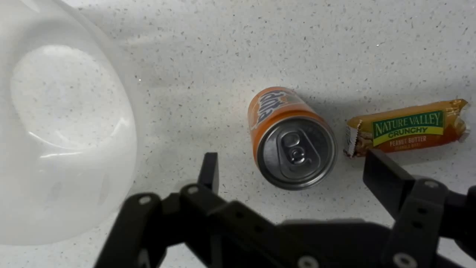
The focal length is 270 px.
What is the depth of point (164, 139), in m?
0.286
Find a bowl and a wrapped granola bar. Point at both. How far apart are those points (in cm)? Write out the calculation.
Bowl: at (70, 186), depth ≈ 26.4 cm
Wrapped granola bar: at (407, 128), depth ≈ 26.7 cm
Gap across the image ≈ 33.2 cm
Depth gap = 26.7 − 26.4 = 0.3 cm
Distance = √(gap across the image² + depth gap²) = √(33.2² + 0.3²) = 33.2 cm
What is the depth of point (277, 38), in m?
0.256
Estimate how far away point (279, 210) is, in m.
0.317
